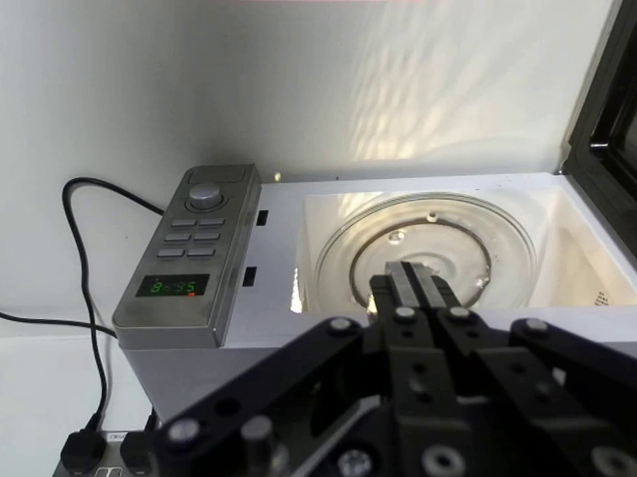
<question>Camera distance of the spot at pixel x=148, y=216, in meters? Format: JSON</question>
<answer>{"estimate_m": 0.589}</answer>
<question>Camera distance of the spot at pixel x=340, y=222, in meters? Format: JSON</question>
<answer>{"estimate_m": 0.529}</answer>
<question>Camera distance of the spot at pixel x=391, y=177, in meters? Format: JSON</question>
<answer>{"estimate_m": 0.541}</answer>
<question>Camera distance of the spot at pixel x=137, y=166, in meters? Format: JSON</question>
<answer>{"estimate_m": 0.543}</answer>
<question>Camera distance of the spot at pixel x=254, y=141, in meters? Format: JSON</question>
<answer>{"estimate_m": 0.517}</answer>
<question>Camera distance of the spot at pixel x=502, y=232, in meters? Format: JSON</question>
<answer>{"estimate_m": 0.529}</answer>
